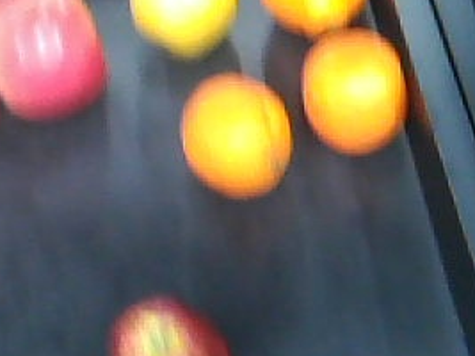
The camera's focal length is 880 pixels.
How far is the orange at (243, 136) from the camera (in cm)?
59.5
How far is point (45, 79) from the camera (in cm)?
62.3
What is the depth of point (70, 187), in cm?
63.9
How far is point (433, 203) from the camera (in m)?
0.571
